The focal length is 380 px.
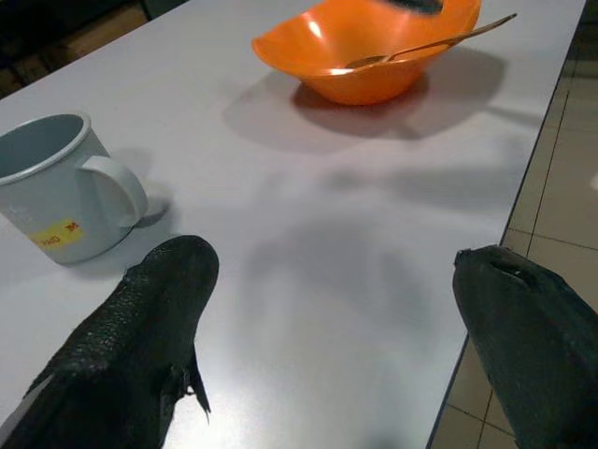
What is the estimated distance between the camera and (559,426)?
63mm

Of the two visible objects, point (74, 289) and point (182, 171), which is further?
point (182, 171)

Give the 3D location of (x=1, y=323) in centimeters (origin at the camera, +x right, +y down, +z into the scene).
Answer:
(-18.9, 6.0, 23.9)

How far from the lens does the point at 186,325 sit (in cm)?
7.9

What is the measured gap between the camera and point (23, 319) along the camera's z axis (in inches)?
9.38

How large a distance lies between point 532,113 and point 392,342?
22.3cm

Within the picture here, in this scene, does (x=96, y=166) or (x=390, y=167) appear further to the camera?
(x=390, y=167)

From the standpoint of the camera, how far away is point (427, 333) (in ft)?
0.63

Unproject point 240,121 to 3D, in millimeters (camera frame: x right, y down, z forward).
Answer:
(-57, -101, 357)

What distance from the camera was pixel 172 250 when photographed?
0.275 ft

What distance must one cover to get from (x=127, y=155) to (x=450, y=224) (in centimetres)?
28.5

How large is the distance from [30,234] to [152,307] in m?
0.21

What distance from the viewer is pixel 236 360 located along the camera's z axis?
19.8 centimetres

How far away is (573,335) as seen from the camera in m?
0.06

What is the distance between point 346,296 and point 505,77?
0.847 feet

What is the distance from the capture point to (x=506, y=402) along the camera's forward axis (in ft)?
0.26

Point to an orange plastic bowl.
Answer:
(364, 50)

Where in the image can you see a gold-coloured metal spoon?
(430, 45)

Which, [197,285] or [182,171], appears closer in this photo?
[197,285]
